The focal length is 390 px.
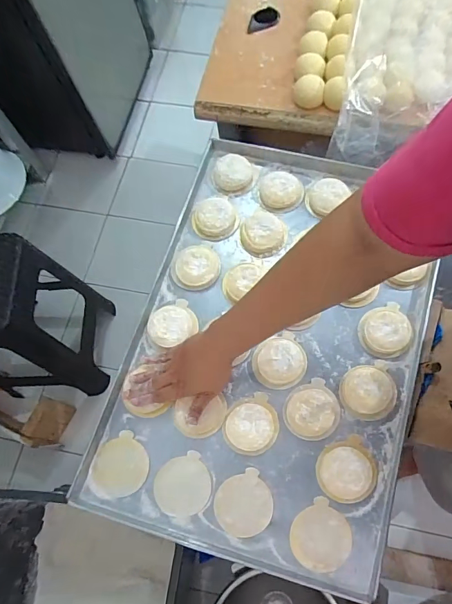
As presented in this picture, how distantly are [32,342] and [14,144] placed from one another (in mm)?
949

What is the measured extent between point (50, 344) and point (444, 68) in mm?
1104

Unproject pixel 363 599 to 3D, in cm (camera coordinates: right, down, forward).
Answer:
(16.2, 34.9, 38.3)

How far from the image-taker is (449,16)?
783 mm

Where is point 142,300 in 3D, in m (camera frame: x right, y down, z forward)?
(-0.303, 0.019, 1.526)

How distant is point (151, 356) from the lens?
561 millimetres

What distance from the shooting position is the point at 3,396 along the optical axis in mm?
1371

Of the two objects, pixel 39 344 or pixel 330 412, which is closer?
pixel 330 412

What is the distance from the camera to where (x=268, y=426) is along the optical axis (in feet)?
1.636

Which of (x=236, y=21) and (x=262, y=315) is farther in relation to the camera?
(x=236, y=21)

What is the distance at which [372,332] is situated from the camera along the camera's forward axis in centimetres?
53.4

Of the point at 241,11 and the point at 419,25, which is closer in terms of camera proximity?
the point at 419,25

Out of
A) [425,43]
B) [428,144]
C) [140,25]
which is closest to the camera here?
[428,144]

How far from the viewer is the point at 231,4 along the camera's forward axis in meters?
0.909

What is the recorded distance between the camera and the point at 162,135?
1.844m

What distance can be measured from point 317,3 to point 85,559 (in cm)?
143.0

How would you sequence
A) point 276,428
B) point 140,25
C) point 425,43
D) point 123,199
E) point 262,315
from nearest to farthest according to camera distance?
point 262,315 → point 276,428 → point 425,43 → point 123,199 → point 140,25

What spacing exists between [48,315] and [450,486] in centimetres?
141.6

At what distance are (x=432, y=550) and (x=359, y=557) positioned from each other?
84.8cm

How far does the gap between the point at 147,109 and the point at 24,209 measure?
683mm

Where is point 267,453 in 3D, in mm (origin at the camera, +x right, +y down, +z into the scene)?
(58, 209, 493)

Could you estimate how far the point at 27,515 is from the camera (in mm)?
966

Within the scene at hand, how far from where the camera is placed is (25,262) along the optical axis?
1.107 m
